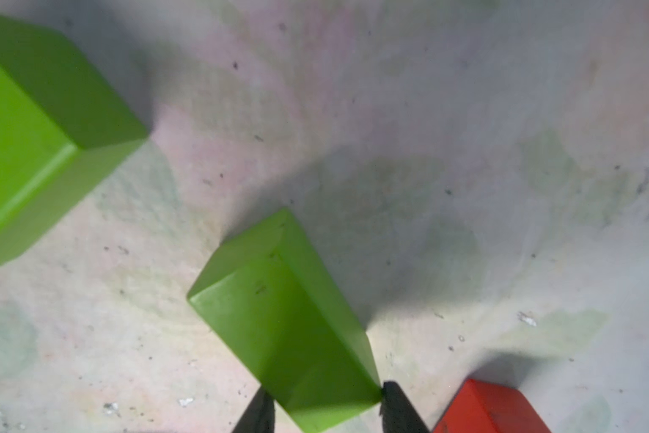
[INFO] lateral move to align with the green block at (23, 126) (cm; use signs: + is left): 6
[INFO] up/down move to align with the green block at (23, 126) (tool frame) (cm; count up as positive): 8
